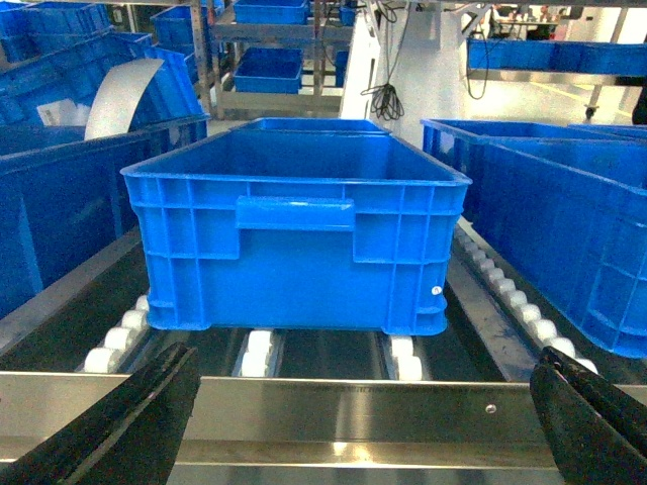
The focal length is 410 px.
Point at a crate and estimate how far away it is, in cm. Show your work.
Position in the image: (270, 234)
Edges: (142, 228), (451, 234)
Span in pixels = √((451 − 142)² + (234 − 228)²) = 309 px
Actual span ≈ 29.1 cm
Distance = focal length × actual span ÷ span in pixels = 410 × 29.1 ÷ 309 = 38.6 cm
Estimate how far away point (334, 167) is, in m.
0.780
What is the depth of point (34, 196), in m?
0.454
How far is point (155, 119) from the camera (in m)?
0.828
